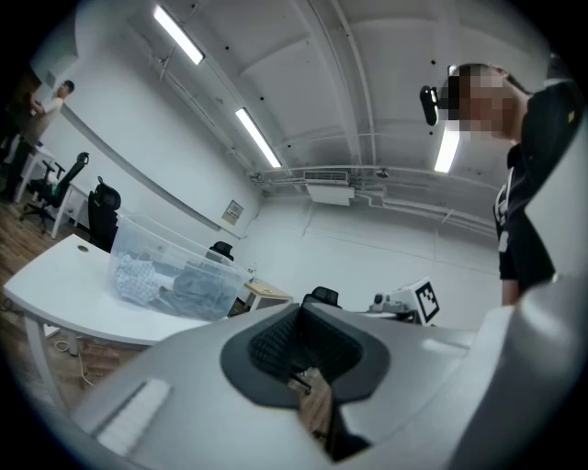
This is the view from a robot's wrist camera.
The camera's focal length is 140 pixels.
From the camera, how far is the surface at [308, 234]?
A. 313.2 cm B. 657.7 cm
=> A. 313.2 cm
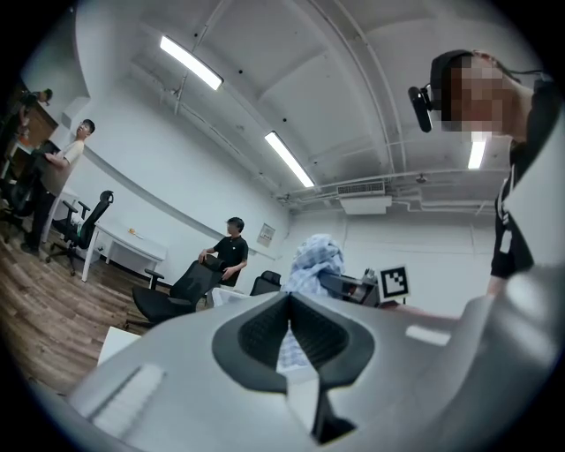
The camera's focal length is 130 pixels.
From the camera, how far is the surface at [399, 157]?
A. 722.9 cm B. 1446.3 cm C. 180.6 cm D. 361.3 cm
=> C. 180.6 cm
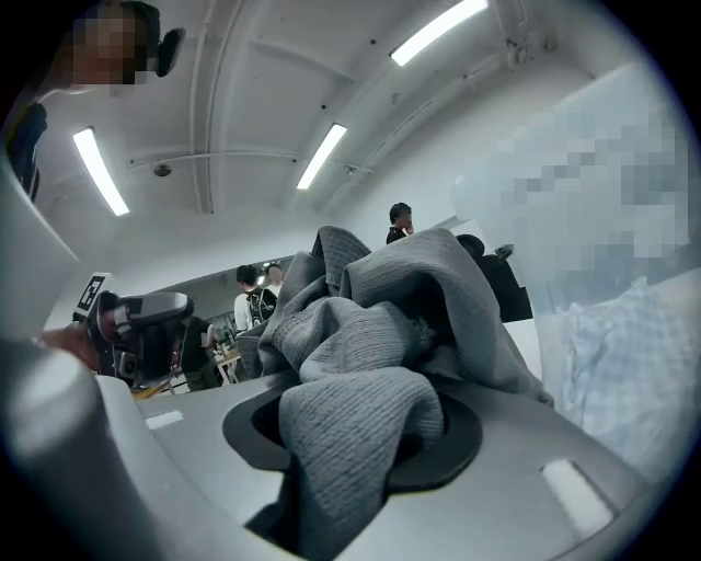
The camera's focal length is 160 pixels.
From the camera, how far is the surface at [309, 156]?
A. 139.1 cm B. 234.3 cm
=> B. 234.3 cm
